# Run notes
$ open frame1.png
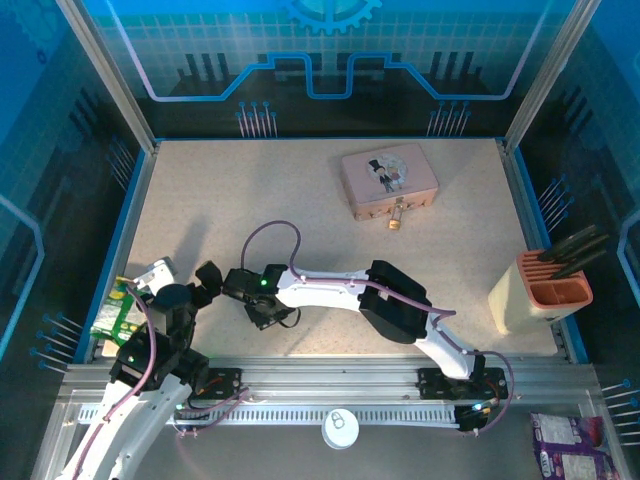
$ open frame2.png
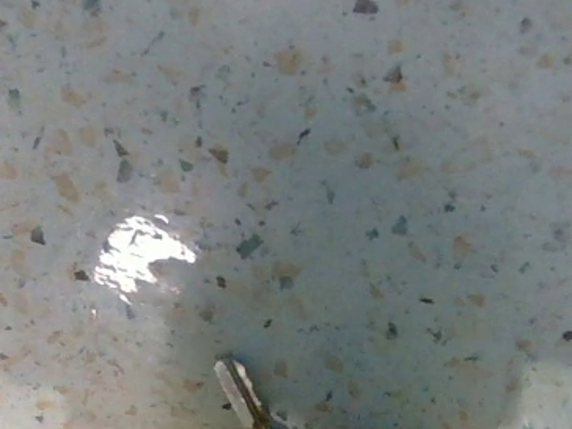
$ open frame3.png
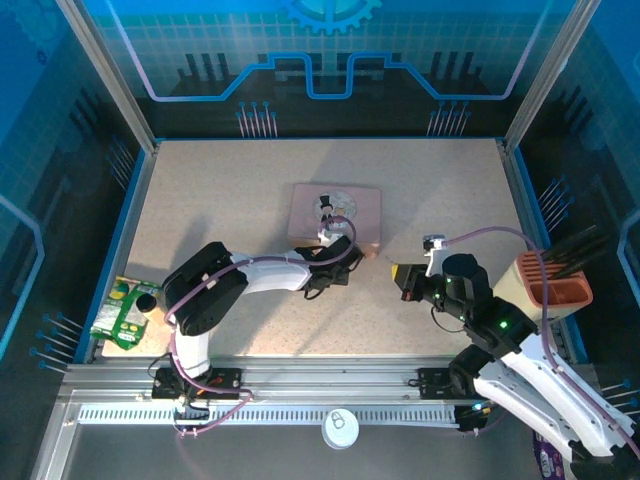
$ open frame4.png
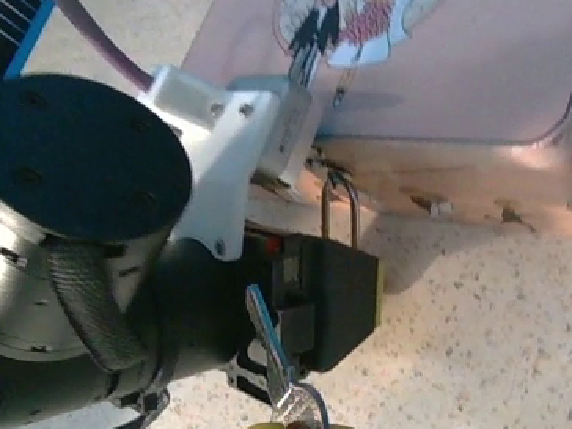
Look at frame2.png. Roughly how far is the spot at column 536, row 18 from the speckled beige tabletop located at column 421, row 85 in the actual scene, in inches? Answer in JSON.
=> {"result_in": 0.6}
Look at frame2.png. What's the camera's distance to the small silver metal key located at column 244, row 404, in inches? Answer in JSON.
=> {"result_in": 3.6}
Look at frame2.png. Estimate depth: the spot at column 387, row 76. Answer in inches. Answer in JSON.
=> {"result_in": 3.1}
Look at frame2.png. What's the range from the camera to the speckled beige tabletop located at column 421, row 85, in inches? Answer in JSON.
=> {"result_in": 3.1}
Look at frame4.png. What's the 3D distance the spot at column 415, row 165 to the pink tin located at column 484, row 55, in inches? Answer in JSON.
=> {"result_in": 2.1}
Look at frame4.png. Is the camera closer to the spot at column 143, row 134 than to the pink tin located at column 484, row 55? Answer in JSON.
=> {"result": true}
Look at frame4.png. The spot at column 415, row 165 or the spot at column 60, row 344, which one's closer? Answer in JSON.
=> {"result": "spot at column 60, row 344"}
